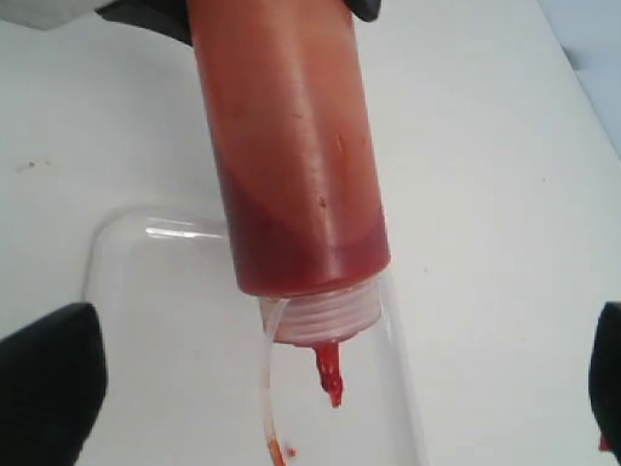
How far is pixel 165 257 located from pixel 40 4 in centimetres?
23.7

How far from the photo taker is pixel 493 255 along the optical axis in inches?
19.54

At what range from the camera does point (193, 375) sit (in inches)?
13.84

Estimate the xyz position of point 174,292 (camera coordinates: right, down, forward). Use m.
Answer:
(-0.084, 0.037, 0.378)

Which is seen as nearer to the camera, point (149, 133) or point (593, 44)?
point (149, 133)

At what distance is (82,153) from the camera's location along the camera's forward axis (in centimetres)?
41.8

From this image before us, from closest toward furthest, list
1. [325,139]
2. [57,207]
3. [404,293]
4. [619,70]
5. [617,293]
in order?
[325,139], [57,207], [404,293], [617,293], [619,70]

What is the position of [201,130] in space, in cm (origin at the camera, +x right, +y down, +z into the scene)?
(-8.4, -8.0, 46.6)

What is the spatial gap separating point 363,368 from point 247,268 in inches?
6.67

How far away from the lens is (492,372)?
427 millimetres

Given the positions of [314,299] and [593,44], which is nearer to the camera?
[314,299]

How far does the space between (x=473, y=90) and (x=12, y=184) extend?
456mm

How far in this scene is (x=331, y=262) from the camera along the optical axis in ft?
0.782

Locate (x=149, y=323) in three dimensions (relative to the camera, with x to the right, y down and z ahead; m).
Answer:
(-0.095, 0.053, 0.361)

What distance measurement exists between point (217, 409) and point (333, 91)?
20.0cm

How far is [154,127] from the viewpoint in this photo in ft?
1.482

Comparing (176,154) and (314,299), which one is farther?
(176,154)

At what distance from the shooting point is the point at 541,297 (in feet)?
1.604

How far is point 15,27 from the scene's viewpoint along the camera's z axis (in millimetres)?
464

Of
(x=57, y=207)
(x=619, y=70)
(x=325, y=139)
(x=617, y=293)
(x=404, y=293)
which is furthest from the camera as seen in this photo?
(x=619, y=70)

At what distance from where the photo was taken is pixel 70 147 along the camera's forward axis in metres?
0.417

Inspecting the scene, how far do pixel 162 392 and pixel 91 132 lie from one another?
197 millimetres
